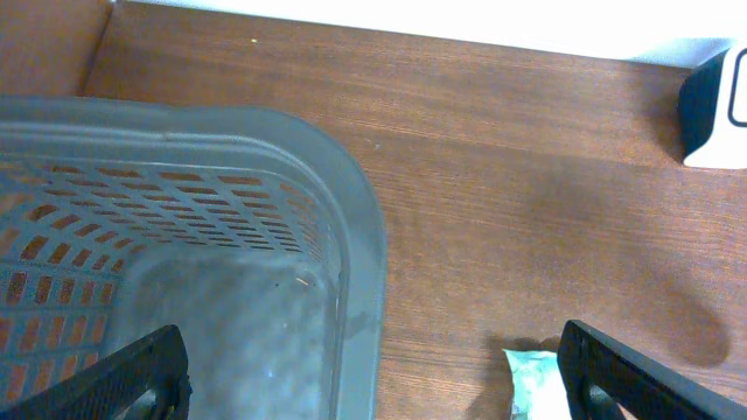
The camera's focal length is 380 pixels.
forward reach from the gripper tips to the grey basket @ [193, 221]: 213 millimetres
required lateral move for the grey basket: Left
